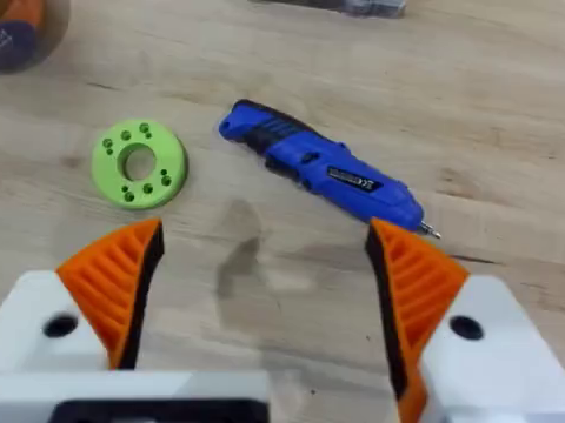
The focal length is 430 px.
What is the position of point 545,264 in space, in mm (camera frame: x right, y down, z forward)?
(250, 51, 431)

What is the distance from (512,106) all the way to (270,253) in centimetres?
28.4

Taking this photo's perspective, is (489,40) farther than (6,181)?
Yes

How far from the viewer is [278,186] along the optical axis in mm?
427

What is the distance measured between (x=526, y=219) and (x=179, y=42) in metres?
0.389

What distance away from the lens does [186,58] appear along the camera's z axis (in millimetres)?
437

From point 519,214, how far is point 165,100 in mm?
368

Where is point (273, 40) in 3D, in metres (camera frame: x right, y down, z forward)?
(-0.010, -0.177, 0.443)

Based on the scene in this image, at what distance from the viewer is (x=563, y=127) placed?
0.446 m

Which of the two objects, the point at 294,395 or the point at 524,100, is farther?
the point at 524,100

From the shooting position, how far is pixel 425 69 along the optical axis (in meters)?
0.447

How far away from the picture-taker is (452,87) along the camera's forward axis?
446 mm

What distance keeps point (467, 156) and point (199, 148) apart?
26.6cm

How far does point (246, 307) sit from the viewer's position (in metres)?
0.413

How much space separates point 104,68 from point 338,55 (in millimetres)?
242

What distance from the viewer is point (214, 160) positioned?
1.400 feet

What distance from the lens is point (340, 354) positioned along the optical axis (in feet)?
1.354

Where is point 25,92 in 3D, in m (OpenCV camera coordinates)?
(-0.266, -0.124, 0.425)

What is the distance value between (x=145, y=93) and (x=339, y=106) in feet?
0.651

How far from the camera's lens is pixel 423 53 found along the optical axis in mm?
448
